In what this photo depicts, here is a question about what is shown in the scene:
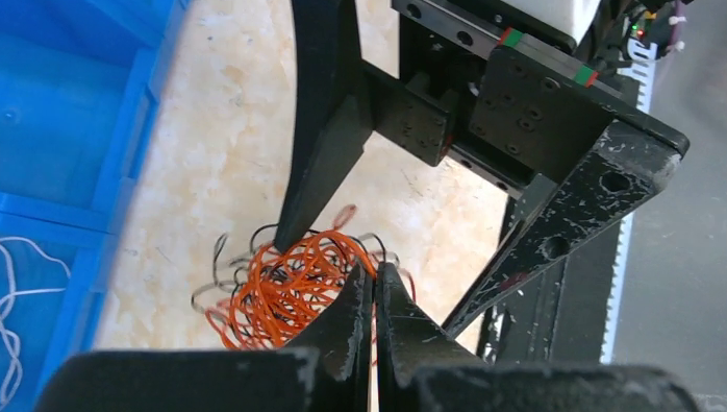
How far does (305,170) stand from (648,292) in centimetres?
41.2

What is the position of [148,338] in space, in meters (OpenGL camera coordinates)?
(-0.174, -0.107, -0.365)

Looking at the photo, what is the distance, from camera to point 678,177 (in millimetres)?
462

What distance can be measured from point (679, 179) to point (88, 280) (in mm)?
550

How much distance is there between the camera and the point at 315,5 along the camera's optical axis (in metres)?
0.146

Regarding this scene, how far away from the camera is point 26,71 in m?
0.375

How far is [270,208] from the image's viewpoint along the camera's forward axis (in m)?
0.395

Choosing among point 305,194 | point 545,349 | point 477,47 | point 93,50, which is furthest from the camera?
point 545,349

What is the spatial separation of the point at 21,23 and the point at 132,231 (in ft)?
0.574

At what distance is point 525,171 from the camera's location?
204 mm

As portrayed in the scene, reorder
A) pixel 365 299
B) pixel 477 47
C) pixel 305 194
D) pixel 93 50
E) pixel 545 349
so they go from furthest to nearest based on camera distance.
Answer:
pixel 545 349
pixel 93 50
pixel 305 194
pixel 477 47
pixel 365 299

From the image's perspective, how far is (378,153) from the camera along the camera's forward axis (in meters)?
0.417

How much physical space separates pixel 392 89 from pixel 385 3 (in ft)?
0.965

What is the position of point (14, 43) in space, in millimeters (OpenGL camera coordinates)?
(-287, 133, -375)

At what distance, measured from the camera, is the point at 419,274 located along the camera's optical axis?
0.409 m

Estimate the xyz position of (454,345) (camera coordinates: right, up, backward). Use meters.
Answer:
(0.017, -0.026, -0.081)

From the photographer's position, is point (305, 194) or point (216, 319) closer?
point (305, 194)

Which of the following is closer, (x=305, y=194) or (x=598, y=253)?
(x=305, y=194)

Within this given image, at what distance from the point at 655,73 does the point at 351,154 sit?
1.411ft

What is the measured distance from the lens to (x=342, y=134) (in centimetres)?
19.1

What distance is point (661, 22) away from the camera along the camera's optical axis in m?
0.484

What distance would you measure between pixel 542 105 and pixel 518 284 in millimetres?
64
